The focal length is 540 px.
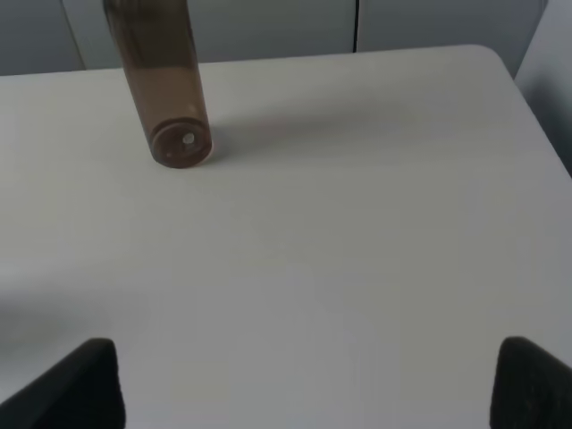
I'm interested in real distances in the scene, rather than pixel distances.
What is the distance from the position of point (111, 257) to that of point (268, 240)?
0.456ft

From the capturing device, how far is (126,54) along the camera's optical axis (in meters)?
0.449

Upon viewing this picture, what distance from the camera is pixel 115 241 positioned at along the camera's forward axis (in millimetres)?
496

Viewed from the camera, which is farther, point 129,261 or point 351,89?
point 351,89

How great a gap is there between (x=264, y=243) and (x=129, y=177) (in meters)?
0.176

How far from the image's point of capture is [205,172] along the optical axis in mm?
565

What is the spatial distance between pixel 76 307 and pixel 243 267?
0.138 metres

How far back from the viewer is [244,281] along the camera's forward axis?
1.494 feet

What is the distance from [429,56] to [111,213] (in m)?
0.461

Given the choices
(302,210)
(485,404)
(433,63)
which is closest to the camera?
(485,404)

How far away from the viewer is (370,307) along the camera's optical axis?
431 mm

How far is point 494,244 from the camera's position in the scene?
476mm

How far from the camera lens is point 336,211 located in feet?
1.685

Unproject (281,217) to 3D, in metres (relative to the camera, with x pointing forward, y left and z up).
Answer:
(0.510, 0.006, -0.002)

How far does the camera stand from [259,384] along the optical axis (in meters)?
0.386

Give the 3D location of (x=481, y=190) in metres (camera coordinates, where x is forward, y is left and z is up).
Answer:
(0.529, -0.187, 0.024)

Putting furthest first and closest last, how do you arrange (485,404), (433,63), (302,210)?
1. (433,63)
2. (302,210)
3. (485,404)

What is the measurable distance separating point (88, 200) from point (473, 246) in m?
0.365

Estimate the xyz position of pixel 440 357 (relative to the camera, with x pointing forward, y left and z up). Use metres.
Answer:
(0.396, -0.110, -0.103)

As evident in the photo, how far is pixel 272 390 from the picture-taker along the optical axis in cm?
38.2

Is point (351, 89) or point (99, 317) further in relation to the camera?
point (351, 89)

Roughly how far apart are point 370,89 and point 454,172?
17.8 centimetres

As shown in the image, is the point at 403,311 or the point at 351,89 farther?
the point at 351,89
